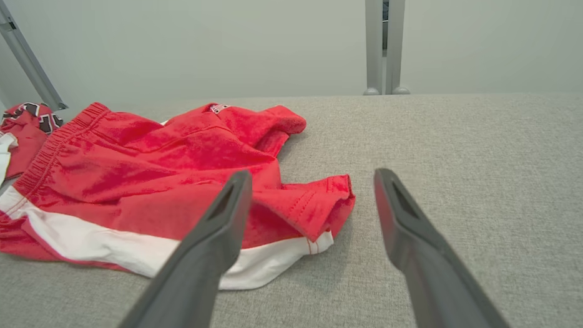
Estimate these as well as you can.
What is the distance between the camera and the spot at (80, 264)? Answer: about 247 millimeters
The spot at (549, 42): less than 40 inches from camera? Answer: yep
